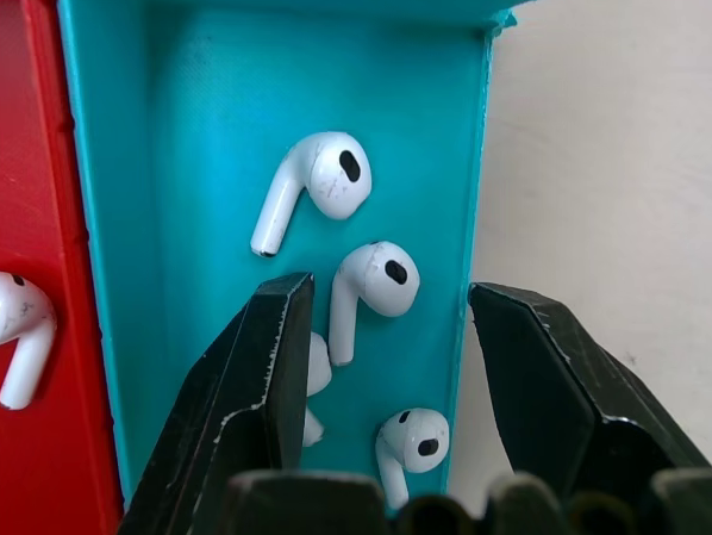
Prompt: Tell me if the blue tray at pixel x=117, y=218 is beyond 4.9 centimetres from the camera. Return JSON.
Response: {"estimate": true}

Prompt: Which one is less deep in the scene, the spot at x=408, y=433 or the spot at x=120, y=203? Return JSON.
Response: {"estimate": "spot at x=120, y=203"}

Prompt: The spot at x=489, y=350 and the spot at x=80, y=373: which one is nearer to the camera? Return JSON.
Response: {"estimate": "spot at x=80, y=373"}

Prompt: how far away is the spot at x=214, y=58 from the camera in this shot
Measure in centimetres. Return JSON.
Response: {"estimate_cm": 9.3}

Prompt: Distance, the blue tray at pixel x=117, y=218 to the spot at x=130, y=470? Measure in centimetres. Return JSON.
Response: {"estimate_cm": 4.3}

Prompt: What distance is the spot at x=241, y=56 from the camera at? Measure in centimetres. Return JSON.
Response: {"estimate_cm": 9.3}

